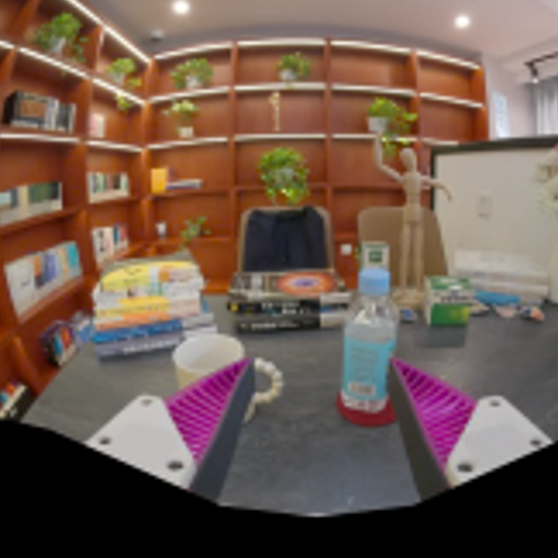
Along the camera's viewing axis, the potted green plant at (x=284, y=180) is 2.32 m out.
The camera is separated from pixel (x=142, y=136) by 2.26 m.
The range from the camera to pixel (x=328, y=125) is 2.24 m.
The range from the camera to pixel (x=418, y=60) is 2.07 m.
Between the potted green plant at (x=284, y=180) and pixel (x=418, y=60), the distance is 1.82 m.
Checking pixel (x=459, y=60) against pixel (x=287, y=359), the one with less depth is pixel (x=287, y=359).
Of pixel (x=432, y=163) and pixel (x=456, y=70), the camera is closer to pixel (x=432, y=163).
